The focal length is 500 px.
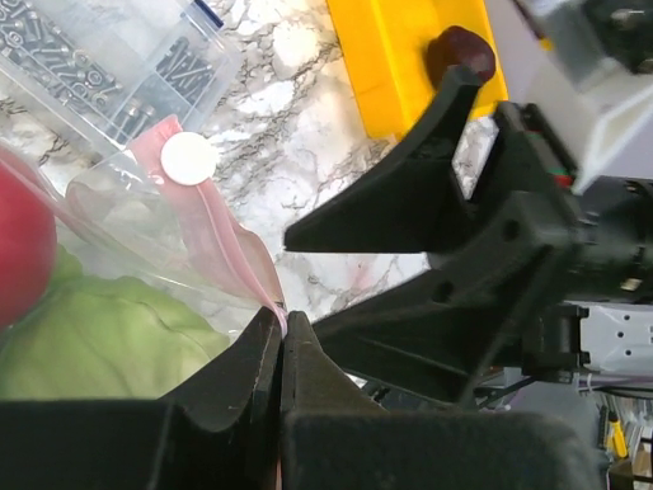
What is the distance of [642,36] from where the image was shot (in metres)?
0.149

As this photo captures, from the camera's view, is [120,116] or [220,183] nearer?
[120,116]

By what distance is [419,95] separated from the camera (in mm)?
630

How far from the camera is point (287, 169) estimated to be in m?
0.461

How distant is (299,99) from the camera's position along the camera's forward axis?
0.483 meters

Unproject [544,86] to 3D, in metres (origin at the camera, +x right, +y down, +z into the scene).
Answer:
(0.082, -0.060, 0.192)

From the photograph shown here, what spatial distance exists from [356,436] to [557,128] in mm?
182

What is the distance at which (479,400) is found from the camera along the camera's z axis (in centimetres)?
64.7

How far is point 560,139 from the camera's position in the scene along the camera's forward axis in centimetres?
18.3

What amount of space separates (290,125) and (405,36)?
248mm

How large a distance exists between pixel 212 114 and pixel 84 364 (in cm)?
26.9

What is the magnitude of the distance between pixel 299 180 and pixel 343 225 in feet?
0.718

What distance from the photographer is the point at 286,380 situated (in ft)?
0.296

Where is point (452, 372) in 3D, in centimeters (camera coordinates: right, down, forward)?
(5.3, 5.4, 21.0)

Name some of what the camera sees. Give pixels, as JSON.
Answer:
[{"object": "pink zipper", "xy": [231, 236]}]

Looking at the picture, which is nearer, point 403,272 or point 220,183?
point 220,183

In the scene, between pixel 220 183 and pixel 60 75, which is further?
pixel 220 183

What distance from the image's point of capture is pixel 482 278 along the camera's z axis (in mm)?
165
